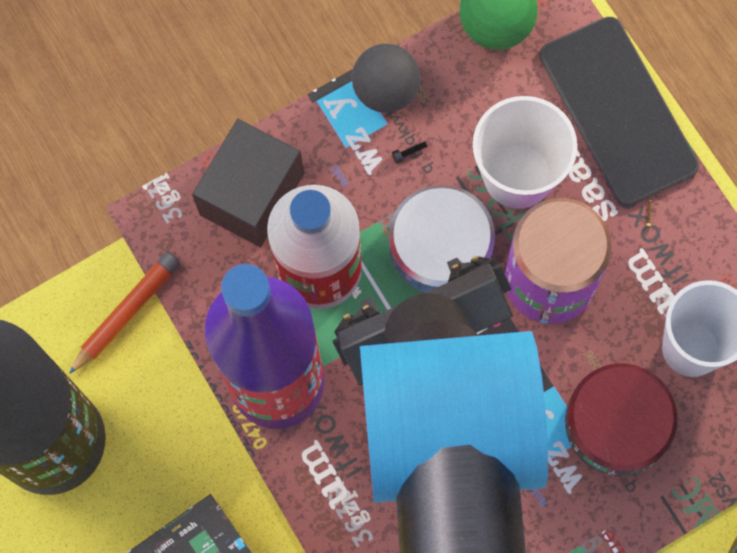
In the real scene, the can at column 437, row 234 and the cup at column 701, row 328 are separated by 0.7 ft, point to point.
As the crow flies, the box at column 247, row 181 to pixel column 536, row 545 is 1.2 ft.
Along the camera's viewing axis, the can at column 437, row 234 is 4.4 ft out.
